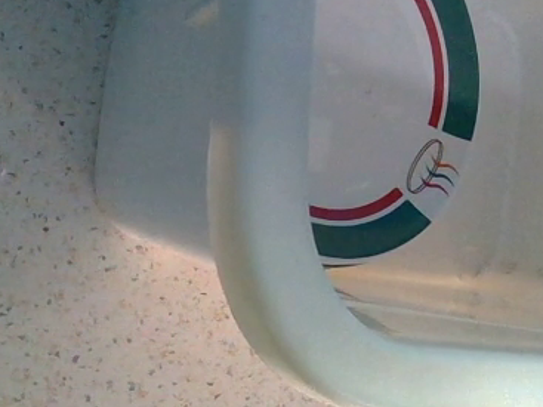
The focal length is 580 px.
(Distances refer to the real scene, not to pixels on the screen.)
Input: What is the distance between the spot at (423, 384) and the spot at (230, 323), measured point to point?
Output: roughly 18.7 centimeters
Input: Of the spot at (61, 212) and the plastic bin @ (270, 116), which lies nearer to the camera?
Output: the plastic bin @ (270, 116)
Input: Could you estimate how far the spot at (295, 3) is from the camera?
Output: roughly 9.2 centimeters
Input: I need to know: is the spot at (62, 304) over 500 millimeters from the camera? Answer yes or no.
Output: no
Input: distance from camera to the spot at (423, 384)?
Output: roughly 10.9 centimeters
